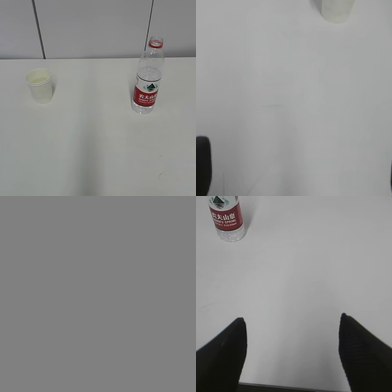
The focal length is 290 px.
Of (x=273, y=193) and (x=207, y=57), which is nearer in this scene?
(x=273, y=193)

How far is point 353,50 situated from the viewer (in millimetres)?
478

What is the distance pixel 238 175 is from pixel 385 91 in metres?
0.236

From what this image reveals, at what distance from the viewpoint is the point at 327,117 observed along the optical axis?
0.402m

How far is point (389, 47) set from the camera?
48.4 centimetres

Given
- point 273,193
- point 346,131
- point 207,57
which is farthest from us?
point 207,57

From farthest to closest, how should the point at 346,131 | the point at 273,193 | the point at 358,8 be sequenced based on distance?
the point at 358,8 > the point at 346,131 > the point at 273,193

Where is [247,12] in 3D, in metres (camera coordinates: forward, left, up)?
(0.524, 0.085, 0.156)

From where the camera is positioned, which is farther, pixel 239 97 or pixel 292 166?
pixel 239 97

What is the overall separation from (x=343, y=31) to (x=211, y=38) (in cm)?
22.4

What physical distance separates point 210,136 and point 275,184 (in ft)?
0.341

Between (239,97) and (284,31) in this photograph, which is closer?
(239,97)

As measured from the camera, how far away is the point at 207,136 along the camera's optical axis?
1.249ft

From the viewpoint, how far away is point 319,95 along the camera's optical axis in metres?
0.423

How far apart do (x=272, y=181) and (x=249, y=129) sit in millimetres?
76

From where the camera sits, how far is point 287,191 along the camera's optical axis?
1.130 ft

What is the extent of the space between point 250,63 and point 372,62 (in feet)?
0.637

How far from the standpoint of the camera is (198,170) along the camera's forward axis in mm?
107

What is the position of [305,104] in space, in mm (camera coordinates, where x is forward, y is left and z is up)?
(413, -16, -10)

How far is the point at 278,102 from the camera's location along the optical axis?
1.356 ft

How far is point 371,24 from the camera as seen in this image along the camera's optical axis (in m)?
0.517

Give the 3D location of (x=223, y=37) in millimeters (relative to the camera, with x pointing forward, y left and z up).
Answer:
(485, 119, 102)

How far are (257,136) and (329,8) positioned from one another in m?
0.249
